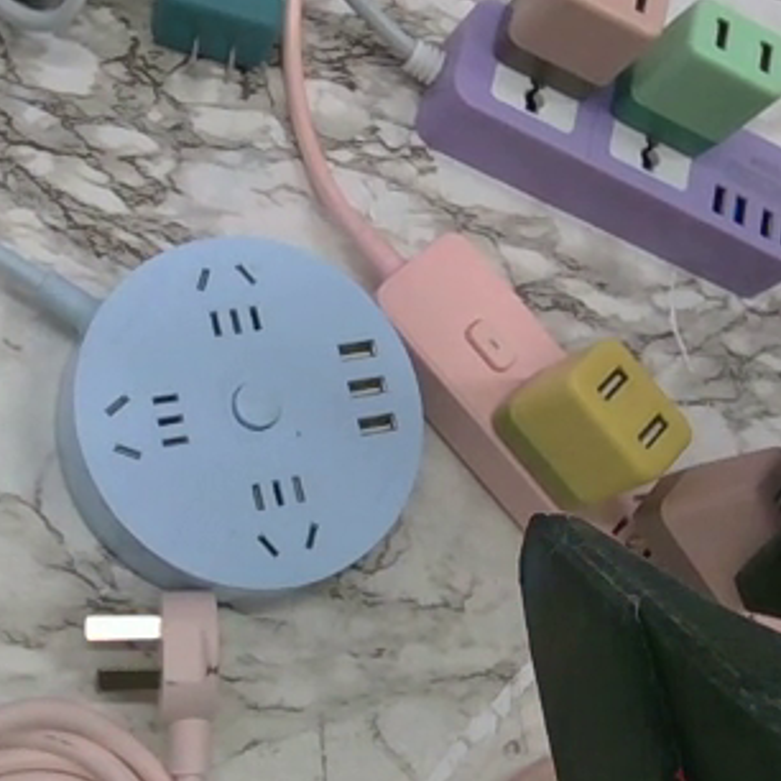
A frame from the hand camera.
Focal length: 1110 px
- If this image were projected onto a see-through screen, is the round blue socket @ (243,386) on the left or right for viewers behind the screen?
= right
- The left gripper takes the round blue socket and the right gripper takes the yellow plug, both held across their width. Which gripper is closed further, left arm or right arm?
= right arm
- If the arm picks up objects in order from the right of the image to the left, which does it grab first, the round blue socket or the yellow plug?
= the yellow plug
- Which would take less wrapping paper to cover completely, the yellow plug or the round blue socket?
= the yellow plug
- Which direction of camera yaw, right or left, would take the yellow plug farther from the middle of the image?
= left
